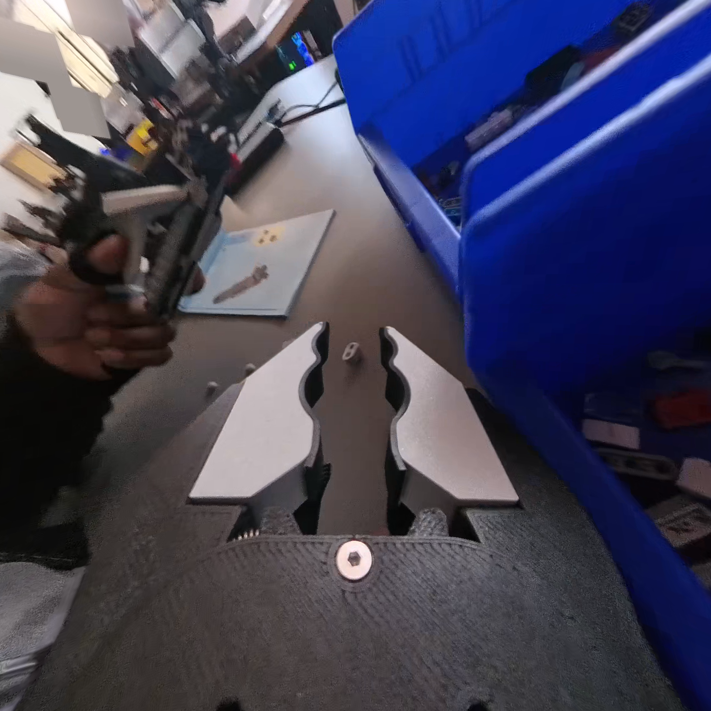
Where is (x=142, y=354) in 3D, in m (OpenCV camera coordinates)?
(-0.173, -0.001, 0.243)

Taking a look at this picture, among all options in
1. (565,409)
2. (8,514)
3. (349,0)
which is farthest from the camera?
(349,0)

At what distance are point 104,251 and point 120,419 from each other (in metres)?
0.225

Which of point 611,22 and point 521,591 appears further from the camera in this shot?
point 611,22

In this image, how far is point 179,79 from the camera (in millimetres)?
1525

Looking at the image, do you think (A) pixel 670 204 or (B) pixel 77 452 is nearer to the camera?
(A) pixel 670 204

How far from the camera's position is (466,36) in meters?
0.209

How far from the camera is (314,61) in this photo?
128.58 inches

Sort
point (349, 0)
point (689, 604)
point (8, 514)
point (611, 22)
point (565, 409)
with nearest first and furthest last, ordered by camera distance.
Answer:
1. point (689, 604)
2. point (565, 409)
3. point (611, 22)
4. point (8, 514)
5. point (349, 0)

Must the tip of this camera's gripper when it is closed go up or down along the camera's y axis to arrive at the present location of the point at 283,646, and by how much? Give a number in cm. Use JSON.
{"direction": "down", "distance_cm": 5.5}

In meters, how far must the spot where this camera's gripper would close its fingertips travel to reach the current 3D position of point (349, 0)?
3.220

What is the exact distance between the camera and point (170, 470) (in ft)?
0.223

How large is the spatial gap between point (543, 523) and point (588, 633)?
1.9 centimetres

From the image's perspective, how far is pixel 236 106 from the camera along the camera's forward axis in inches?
45.69

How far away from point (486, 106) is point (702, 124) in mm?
238

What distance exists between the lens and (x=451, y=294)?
0.622 ft

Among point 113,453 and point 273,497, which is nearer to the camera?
point 273,497

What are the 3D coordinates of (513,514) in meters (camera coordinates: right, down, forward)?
(0.033, 0.033, 0.062)

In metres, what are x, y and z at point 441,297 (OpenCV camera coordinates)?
(0.056, -0.038, 0.193)

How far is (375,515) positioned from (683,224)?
0.523 feet

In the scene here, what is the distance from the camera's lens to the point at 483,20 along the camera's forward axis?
20.4 cm

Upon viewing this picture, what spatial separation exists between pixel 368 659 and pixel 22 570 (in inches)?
14.09

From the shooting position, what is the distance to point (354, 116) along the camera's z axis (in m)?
0.232

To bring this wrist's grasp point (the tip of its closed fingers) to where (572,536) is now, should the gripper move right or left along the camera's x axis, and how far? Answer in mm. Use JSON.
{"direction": "right", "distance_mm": 44}

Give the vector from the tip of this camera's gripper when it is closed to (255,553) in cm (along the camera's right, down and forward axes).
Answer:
(-1.6, 4.8, -10.2)

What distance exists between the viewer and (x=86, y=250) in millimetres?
204

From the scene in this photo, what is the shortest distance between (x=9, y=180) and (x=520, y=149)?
718.4 cm
